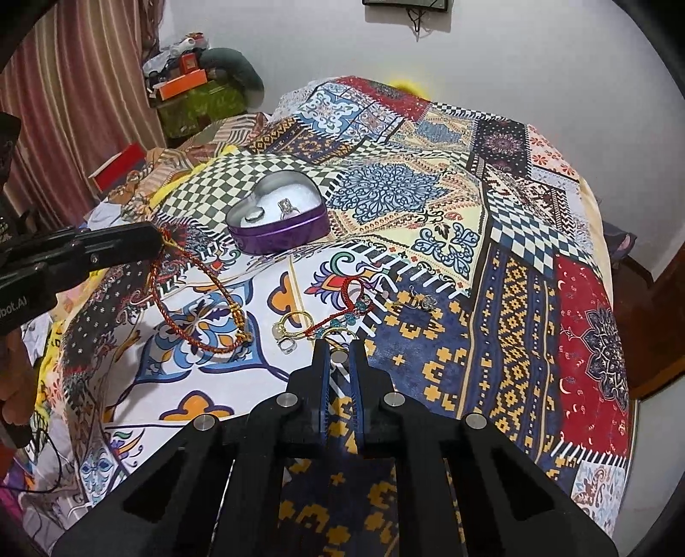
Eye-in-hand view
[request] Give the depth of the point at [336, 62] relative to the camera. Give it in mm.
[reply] 1054mm or so.
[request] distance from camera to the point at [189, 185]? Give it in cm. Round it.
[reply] About 33cm from the camera.
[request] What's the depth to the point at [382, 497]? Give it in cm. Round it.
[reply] I'd estimate 8cm.
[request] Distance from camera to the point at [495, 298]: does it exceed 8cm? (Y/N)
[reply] Y
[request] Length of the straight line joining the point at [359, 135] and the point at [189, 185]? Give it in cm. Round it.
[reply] Best guess: 33cm.
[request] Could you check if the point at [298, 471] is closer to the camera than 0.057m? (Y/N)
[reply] N
